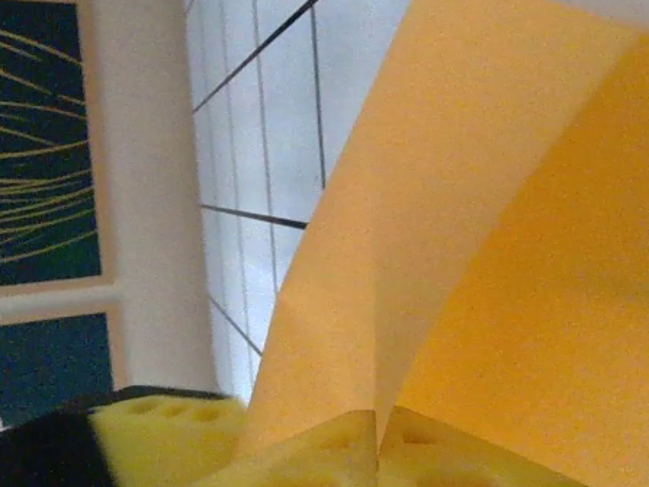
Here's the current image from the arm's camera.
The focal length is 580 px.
which one closer to camera, the point at (549, 240) or the point at (346, 22)? Answer in a sentence.
That's the point at (549, 240).
which one closer to camera, the point at (192, 346) or the sheet at (596, 237)? Answer in a sentence.
That's the sheet at (596, 237).
which one closer to camera, the point at (254, 358) or the point at (537, 37)? Answer in a sentence.
That's the point at (537, 37).
which one closer to camera, the point at (183, 0) or the point at (616, 303)? Answer in a sentence.
That's the point at (616, 303).
What is the Euclidean distance between the point at (192, 346) and the sheet at (596, 237)? Tell me briefly.
approx 0.643 m
